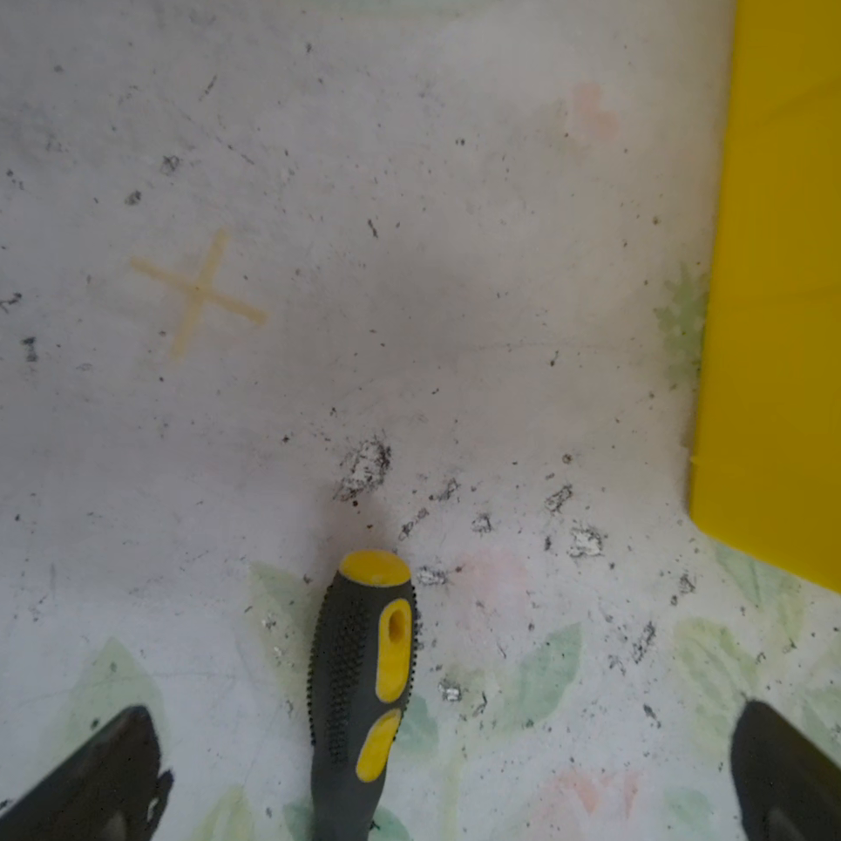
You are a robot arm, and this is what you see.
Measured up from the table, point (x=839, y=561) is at 2.4 inches.
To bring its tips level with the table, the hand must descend 2.8 inches.
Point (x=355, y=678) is 0.8 inches above the table.
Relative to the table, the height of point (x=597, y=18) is 0.0 inches.
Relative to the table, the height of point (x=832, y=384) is 2.1 inches.
